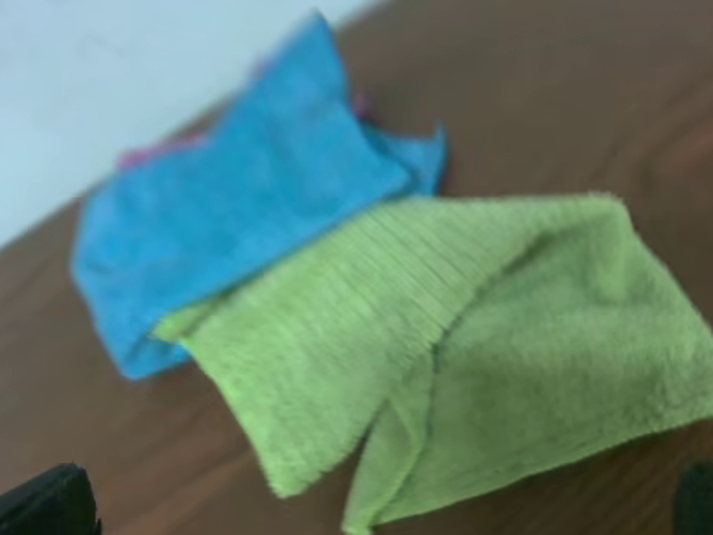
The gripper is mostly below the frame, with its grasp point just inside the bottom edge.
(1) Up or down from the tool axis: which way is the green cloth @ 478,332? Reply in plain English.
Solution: Go down.
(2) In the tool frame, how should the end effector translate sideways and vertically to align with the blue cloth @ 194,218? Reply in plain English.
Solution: It's 9.9 centimeters left and 2.6 centimeters down in the gripper's frame.
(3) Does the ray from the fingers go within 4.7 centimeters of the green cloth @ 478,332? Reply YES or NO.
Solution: NO.
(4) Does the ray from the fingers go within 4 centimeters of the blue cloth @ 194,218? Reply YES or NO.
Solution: NO.
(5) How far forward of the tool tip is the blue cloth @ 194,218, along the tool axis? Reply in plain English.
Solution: Approximately 23.4 centimeters.
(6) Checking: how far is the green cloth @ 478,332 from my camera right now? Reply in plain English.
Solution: 26.3 centimeters or so.
